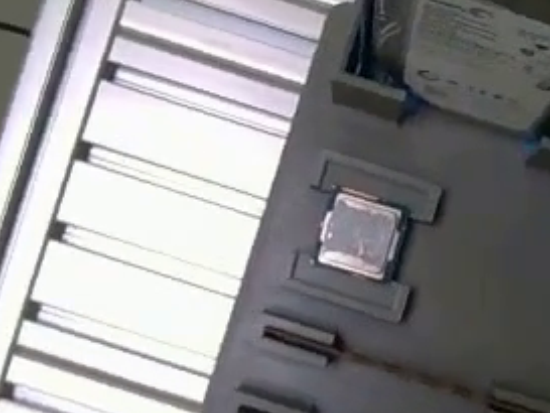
[INFO] the processor chip grip opening: 3.4 cm
[INFO] depth of the processor chip: 35.3 cm
